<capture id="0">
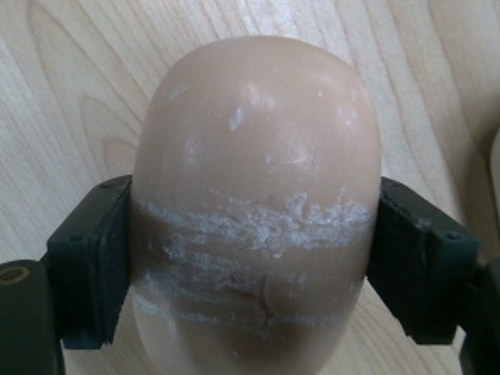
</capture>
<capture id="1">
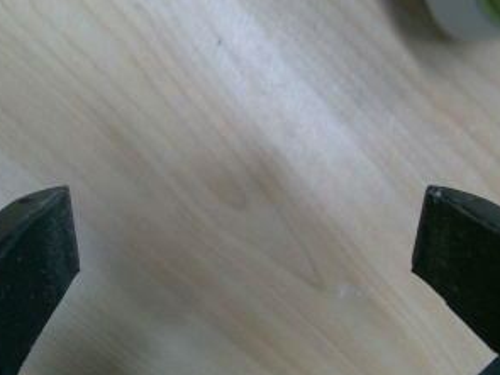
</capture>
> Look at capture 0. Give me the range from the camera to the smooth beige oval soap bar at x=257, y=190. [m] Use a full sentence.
Judging by eye, the smooth beige oval soap bar at x=257, y=190 is 0.072 m from the camera.
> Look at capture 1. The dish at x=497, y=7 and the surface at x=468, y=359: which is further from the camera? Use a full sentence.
From the camera's viewpoint, the farther of the dish at x=497, y=7 and the surface at x=468, y=359 is the surface at x=468, y=359.
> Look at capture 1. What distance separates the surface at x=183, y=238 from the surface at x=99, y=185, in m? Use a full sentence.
The direct distance between the surface at x=183, y=238 and the surface at x=99, y=185 works out to 0.034 m.
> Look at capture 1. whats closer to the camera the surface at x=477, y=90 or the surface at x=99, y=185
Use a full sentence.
Between the surface at x=477, y=90 and the surface at x=99, y=185, the one that comes first in depth is the surface at x=99, y=185.
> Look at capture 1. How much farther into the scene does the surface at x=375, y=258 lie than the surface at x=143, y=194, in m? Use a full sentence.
The surface at x=375, y=258 is farther from the camera than the surface at x=143, y=194 by 0.026 m.
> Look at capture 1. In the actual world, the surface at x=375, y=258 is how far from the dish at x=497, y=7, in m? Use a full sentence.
Measured in 3D, the distance from the surface at x=375, y=258 to the dish at x=497, y=7 is 0.092 m.
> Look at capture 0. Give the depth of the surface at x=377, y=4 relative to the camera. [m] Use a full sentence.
Relative to the camera, the surface at x=377, y=4 sits at a depth of 0.119 m.
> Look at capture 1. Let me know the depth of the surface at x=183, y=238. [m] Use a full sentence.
The estimated depth of the surface at x=183, y=238 from the camera is 0.130 m.
